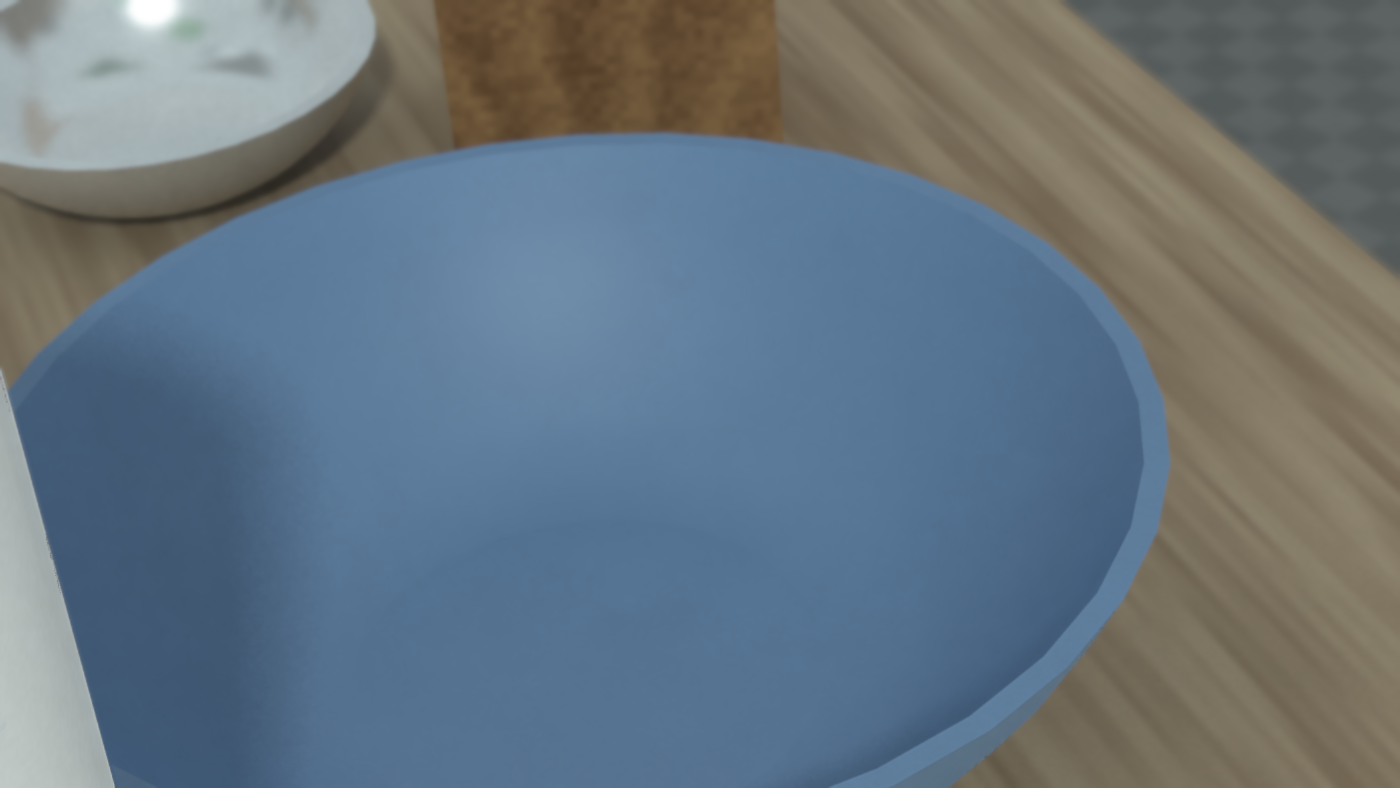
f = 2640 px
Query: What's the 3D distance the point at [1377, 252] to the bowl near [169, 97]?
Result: Roughly 46.9 inches
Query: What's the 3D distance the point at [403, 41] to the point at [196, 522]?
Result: Roughly 6.6 inches
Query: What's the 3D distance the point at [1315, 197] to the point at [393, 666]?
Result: Roughly 53.0 inches
